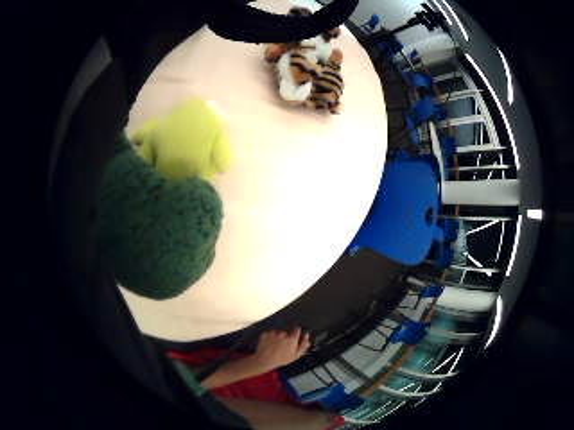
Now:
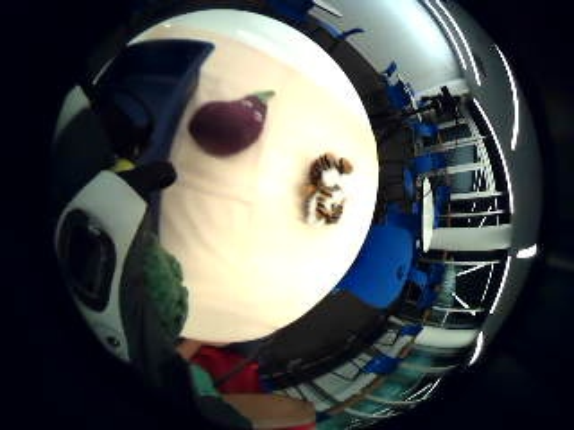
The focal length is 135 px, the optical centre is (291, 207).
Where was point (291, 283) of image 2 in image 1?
[274, 221]
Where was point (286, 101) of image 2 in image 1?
out of view
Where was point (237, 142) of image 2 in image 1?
out of view
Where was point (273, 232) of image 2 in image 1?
[222, 119]
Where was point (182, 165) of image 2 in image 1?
out of view
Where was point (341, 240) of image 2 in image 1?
[353, 150]
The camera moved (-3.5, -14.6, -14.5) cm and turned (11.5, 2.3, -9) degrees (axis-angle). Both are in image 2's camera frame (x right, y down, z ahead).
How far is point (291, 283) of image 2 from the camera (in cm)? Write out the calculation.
Match in image 1: (274, 221)
Lens distortion: too large to triangulate
Depth ≈ 31.4 cm
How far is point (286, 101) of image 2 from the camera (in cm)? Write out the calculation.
Match in image 1: out of view, so can't triangulate
Depth ≈ 29.9 cm
